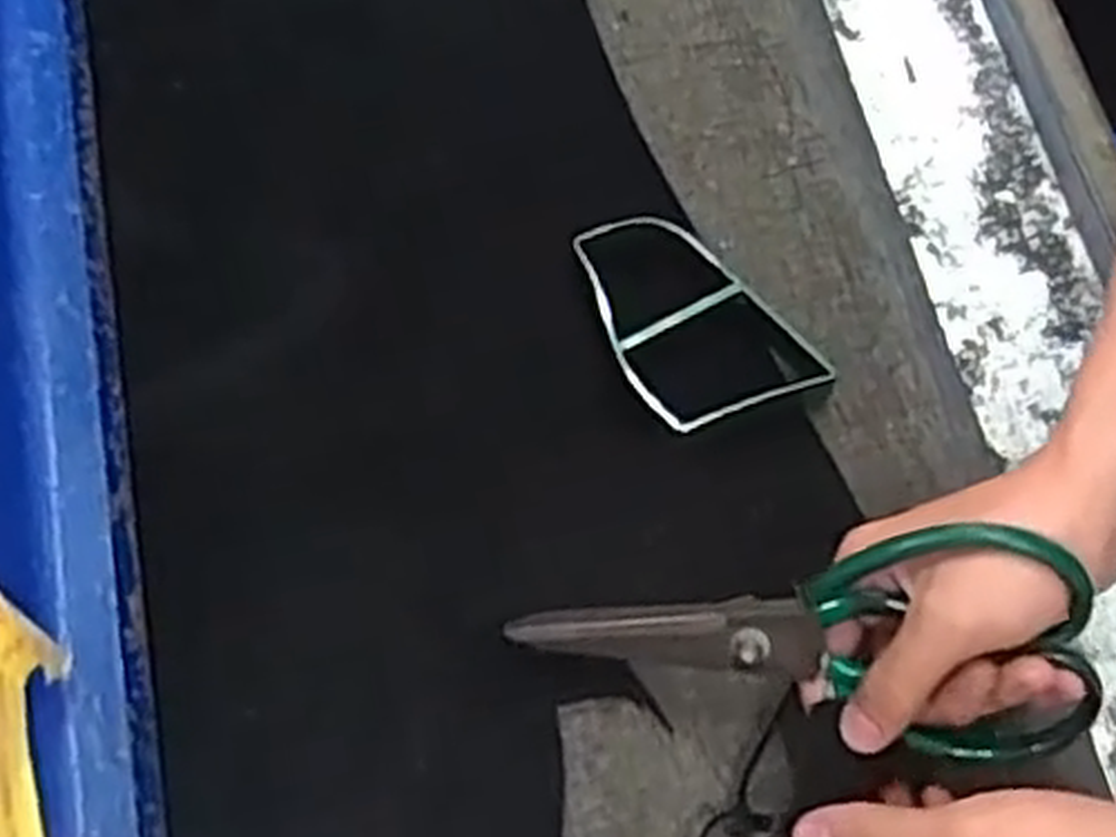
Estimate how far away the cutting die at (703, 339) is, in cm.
55.4
